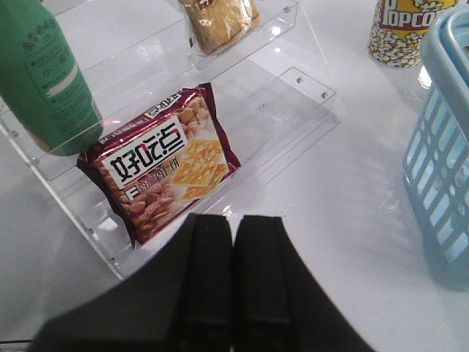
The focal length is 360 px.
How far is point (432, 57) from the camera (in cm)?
29.2
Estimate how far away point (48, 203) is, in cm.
43.6
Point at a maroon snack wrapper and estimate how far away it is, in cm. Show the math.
Position in the image: (166, 159)
Edges: (108, 200), (219, 122)
Size in the image = √((219 − 108)² + (200 − 122)²) = 136 px
Physical size ≈ 13.6 cm
Distance = focal length × physical size ÷ size in the image = 360 × 13.6 ÷ 136 = 36.0 cm
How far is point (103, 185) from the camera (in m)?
0.327
